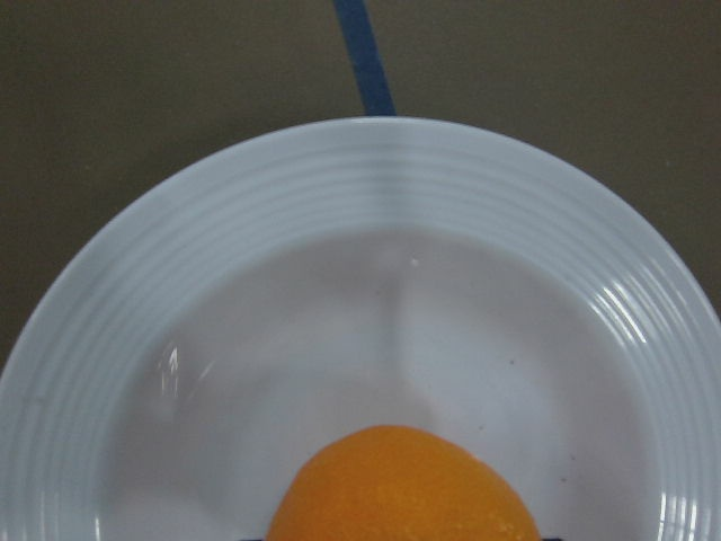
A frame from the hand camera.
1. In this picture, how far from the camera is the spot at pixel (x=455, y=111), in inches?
7.1 in
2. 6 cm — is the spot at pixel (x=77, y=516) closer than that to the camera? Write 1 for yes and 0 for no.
0
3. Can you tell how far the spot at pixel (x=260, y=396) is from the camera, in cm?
16.5 cm
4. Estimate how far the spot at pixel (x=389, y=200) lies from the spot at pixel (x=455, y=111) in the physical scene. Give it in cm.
5.1 cm
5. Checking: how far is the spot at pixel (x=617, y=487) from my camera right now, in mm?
166 mm
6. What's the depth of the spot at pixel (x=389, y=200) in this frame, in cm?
15.3 cm
